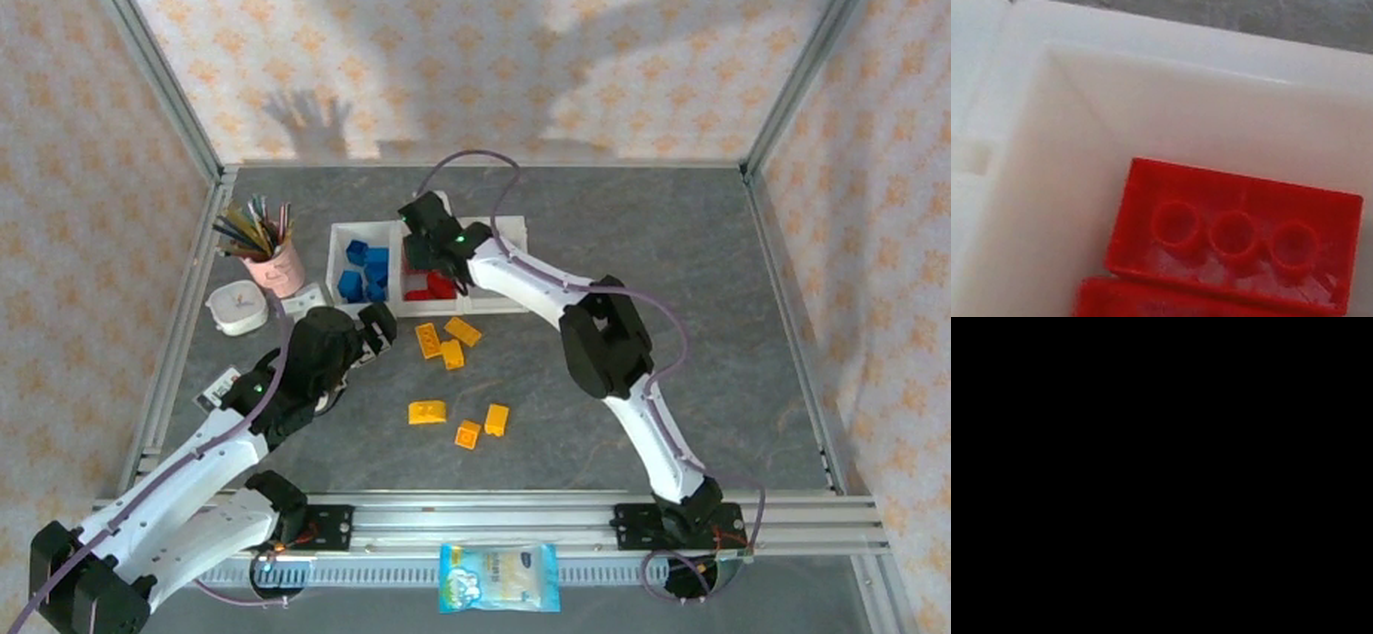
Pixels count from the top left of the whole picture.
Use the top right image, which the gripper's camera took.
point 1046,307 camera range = 14.5 centimetres
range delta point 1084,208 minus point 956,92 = 3.2 centimetres
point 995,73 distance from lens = 12.4 centimetres
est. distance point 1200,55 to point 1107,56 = 1.8 centimetres
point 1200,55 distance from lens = 11.7 centimetres
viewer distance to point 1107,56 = 12.1 centimetres
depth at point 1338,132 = 12.2 centimetres
